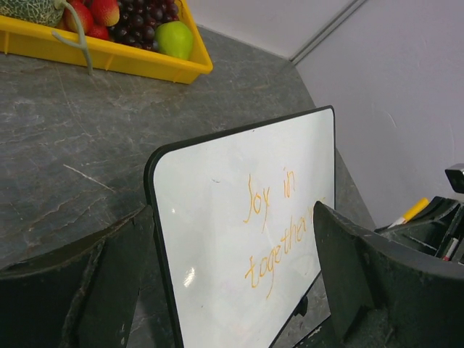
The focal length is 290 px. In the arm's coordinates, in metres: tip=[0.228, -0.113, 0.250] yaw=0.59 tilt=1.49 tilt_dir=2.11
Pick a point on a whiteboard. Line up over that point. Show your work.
Whiteboard: at (233, 195)
Spot straight below the gripper: (157, 260)
Gap right in the picture ~ 0.063 m
Gap up in the picture ~ 0.074 m
Picture right, in the arm's axes = (cos(yaw), sin(yaw)) = (cos(0.59), sin(0.59)) = (0.831, 0.556)
Picture up, in the arm's axes = (-sin(yaw), cos(yaw)) = (-0.556, 0.831)
Move = gap right * picture right + gap up * picture up = 0.063 * (0.831, 0.556) + 0.074 * (-0.556, 0.831) = (0.011, 0.097) m
New position = tip + move = (0.228, -0.113) + (0.011, 0.097) = (0.239, -0.016) m
Length of the move = sqrt(0.011**2 + 0.097**2) = 0.098 m
Lined up before moving (within 0.02 m)? 0.098 >= 0.02, so no
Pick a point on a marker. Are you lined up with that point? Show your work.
Marker: at (423, 203)
Spot straight below the gripper: (157, 260)
Gap right in the picture ~ 0.381 m
Gap up in the picture ~ 0.143 m
Picture right, in the arm's axes = (cos(yaw), sin(yaw)) = (cos(0.59), sin(0.59)) = (0.831, 0.556)
Picture up, in the arm's axes = (-sin(yaw), cos(yaw)) = (-0.556, 0.831)
Move = gap right * picture right + gap up * picture up = 0.381 * (0.831, 0.556) + 0.143 * (-0.556, 0.831) = (0.237, 0.331) m
New position = tip + move = (0.228, -0.113) + (0.237, 0.331) = (0.465, 0.218) m
Length of the move = sqrt(0.237**2 + 0.331**2) = 0.407 m
Lined up (within 0.02 m)? 0.407 >= 0.02, so no
